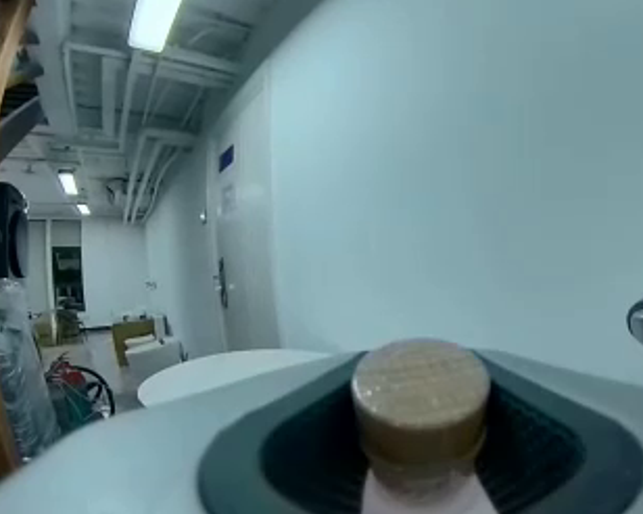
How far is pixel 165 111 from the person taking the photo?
2.39m

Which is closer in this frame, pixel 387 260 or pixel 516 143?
pixel 516 143

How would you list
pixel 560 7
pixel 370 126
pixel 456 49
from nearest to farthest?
pixel 560 7, pixel 456 49, pixel 370 126

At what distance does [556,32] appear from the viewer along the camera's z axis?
15.75 inches

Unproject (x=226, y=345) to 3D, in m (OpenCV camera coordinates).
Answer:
(-0.648, 0.600, 2.206)

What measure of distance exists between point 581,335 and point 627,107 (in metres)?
0.44

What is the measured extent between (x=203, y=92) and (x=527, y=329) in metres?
2.47

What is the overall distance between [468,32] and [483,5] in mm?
76

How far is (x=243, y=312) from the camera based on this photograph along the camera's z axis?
73.17 inches

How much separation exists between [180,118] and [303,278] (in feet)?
6.79

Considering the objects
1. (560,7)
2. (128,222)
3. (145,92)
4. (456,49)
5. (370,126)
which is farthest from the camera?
(128,222)

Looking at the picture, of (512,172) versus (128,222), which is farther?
(128,222)

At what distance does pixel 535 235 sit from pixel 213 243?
198.1cm

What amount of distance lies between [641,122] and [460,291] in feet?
1.72

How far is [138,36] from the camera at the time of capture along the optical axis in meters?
1.24

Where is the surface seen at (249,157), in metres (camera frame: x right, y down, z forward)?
(-0.388, -0.501, 1.621)

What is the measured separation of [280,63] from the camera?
1315 millimetres

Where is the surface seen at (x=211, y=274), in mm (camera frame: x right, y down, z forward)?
(-761, 132, 2269)

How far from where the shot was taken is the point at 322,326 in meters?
1.18

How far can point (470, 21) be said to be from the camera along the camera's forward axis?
21.76 inches

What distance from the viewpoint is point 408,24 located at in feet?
2.31

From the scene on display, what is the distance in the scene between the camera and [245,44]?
168.3cm

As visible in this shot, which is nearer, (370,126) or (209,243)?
(370,126)
